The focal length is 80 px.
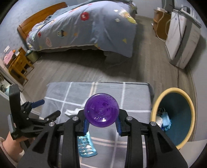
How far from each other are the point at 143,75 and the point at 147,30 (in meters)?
1.162

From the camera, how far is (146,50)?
0.744 meters

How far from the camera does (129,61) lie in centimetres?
69.2

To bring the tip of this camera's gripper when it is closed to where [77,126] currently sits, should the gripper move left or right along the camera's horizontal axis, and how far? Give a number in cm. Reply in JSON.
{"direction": "left", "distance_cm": 2.6}

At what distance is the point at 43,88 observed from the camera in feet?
2.322

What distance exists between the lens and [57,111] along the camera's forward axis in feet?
0.579

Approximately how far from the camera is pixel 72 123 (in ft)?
0.226

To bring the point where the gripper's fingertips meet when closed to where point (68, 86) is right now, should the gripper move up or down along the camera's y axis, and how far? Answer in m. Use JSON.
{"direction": "up", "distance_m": 0.028}

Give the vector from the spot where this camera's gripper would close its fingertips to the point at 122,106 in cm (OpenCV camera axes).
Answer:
(7.0, 4.3, 14.8)

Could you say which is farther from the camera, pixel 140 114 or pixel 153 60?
pixel 153 60

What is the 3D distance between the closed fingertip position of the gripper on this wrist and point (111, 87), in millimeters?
199

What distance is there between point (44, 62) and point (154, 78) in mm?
1480

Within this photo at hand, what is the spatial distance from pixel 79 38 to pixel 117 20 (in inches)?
13.41

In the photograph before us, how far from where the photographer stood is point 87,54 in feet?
2.770

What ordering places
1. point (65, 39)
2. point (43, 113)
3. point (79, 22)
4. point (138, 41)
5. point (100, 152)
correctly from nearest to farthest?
point (100, 152), point (43, 113), point (79, 22), point (65, 39), point (138, 41)

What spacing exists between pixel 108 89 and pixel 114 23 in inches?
14.98

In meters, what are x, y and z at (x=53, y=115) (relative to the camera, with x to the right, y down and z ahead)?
(-0.122, 0.078, 0.160)

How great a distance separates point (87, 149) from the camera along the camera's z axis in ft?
0.675

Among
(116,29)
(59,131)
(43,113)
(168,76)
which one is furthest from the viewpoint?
(168,76)

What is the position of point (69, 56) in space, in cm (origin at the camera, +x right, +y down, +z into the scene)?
(-41.2, -36.1, 89.9)

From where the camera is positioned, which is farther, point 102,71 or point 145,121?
point 102,71

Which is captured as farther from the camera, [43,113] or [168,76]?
[168,76]

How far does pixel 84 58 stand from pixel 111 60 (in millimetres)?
323

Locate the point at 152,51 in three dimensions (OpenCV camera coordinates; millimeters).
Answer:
(580, -382, 730)

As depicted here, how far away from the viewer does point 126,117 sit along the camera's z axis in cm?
7.9

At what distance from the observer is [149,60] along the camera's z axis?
0.662 m

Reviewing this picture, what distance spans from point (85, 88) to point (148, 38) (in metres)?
1.162
